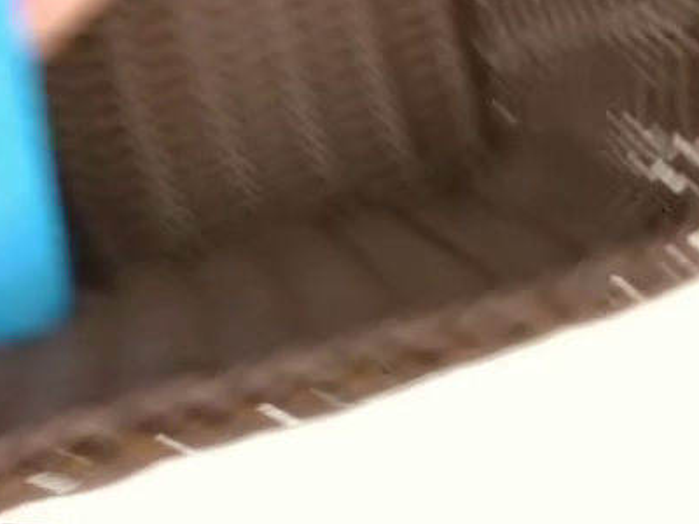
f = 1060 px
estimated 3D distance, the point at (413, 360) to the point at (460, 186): 9.4 cm
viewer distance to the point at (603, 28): 24.5 cm
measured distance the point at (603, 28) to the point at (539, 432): 10.2 cm
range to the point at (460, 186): 28.1 cm
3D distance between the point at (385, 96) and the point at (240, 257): 5.8 cm
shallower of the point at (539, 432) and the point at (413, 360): the point at (413, 360)
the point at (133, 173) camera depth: 26.9 cm
